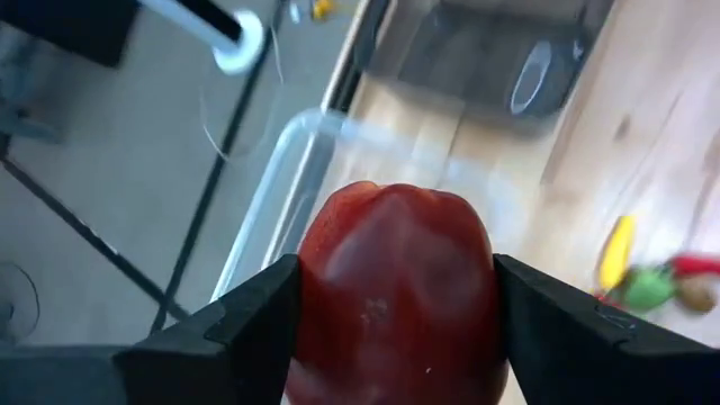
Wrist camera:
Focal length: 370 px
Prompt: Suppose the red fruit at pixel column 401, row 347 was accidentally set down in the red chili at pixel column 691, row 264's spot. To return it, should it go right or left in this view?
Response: left

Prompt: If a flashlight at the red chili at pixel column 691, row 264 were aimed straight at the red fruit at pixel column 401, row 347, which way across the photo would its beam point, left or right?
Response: left

